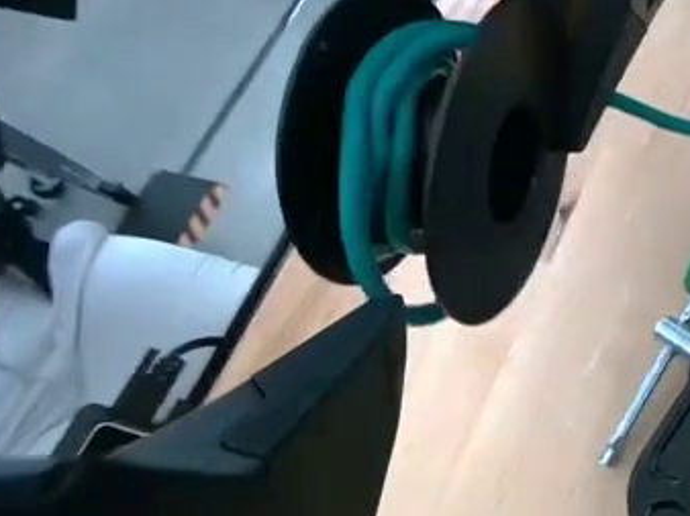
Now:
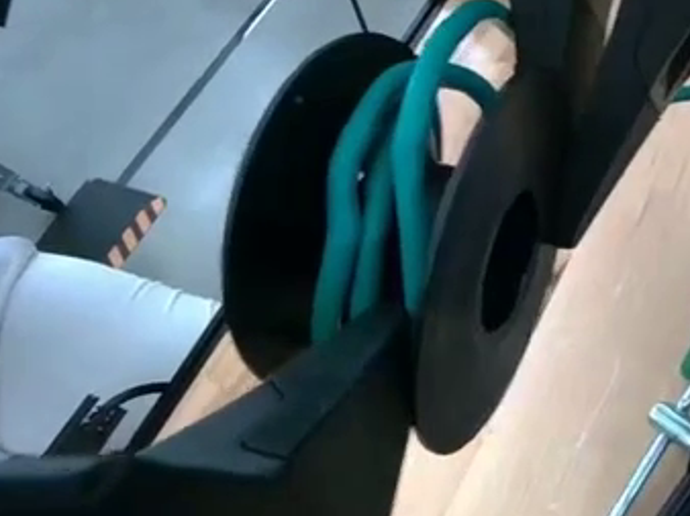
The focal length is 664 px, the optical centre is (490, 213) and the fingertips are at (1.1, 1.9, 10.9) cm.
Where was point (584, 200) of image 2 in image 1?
[584, 106]
